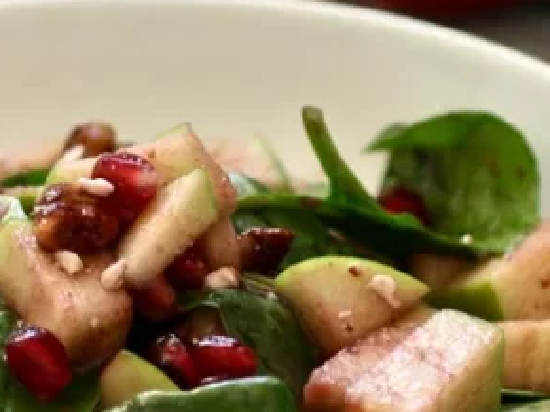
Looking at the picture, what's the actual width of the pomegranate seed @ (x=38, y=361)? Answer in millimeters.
Probably around 8 millimeters.
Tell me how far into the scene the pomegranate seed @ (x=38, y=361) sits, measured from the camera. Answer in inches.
The depth is 12.0 inches.
